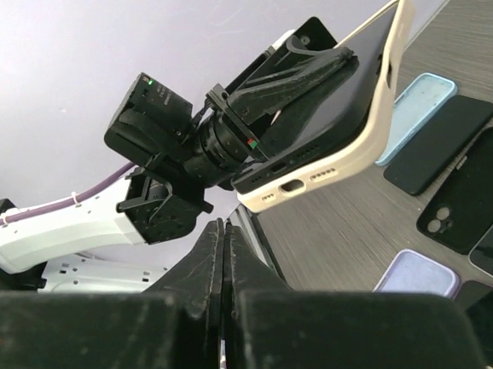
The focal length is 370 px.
Determine the distance from the lilac phone case near (x=416, y=274) to the dark phone near (x=419, y=164).
It comes to 15.3 cm.
How far off is the dark phone near (x=419, y=164) from whoever took this picture?
It's roughly 48.7 cm from the lens.
Given the beige rubbery phone case near (x=341, y=165) and the lilac phone case near (x=416, y=274), return the one farther from the camera.
It's the lilac phone case.
